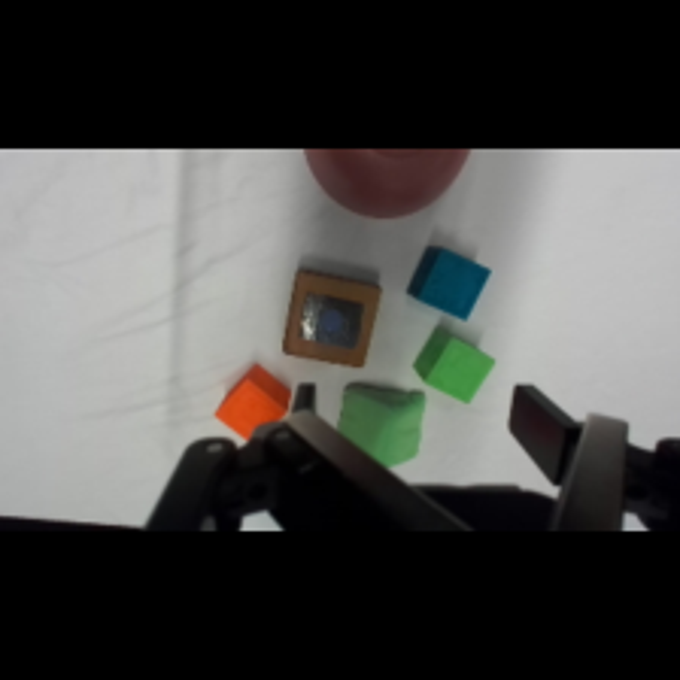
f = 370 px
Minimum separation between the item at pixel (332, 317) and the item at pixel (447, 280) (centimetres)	3.2
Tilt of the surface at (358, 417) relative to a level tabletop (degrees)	30
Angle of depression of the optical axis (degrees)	76
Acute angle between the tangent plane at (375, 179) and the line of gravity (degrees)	79
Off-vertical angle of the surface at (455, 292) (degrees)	87
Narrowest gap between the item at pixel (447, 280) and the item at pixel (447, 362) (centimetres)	1.8
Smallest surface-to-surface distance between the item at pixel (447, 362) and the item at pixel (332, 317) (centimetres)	6.2
